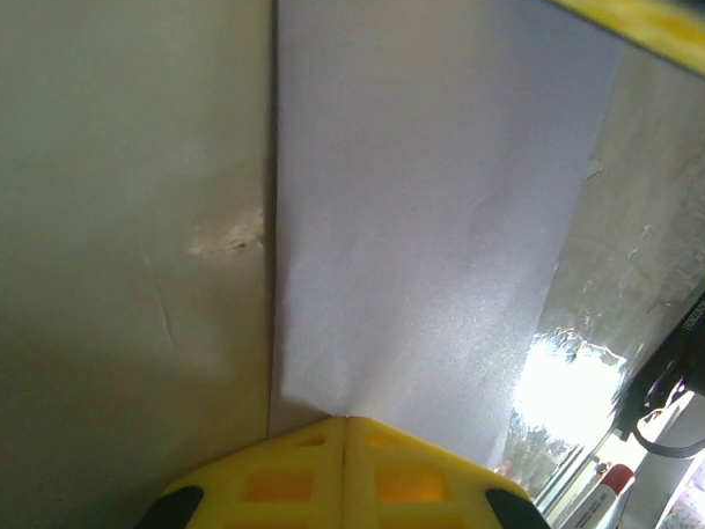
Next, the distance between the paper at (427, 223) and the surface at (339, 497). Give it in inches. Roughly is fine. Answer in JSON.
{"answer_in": 2}
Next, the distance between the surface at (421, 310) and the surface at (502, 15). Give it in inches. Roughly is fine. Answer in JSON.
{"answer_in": 2}
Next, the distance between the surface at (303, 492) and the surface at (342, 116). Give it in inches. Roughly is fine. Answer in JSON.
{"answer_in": 2}
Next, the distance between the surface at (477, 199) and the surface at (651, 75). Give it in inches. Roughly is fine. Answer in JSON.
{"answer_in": 3}
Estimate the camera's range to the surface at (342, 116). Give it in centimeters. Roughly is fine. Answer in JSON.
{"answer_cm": 6}
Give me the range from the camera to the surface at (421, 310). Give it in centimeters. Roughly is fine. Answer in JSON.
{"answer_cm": 10}
